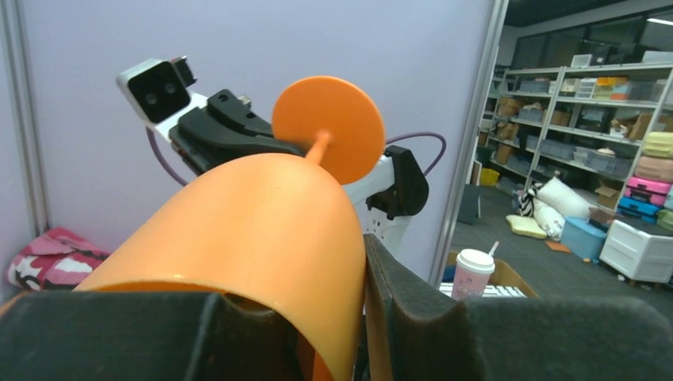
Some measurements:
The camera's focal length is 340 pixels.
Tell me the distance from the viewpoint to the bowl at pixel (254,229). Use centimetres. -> 9.1 centimetres
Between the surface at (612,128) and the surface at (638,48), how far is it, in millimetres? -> 1026 millimetres
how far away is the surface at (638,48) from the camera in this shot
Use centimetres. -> 399.3 centimetres
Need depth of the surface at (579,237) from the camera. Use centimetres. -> 354.2 centimetres
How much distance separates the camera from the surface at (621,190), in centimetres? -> 364.3 centimetres
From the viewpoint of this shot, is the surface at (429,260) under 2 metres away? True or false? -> True
